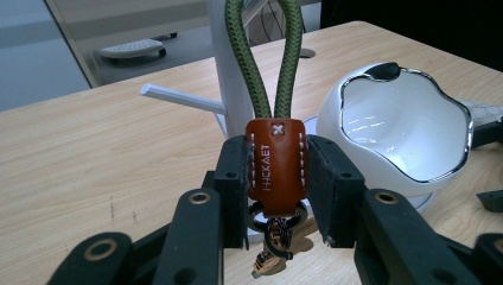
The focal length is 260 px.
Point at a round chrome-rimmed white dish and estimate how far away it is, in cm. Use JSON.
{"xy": [399, 126], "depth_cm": 26.1}
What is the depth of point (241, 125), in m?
0.176
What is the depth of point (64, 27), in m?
1.080
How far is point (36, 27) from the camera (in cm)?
103.3
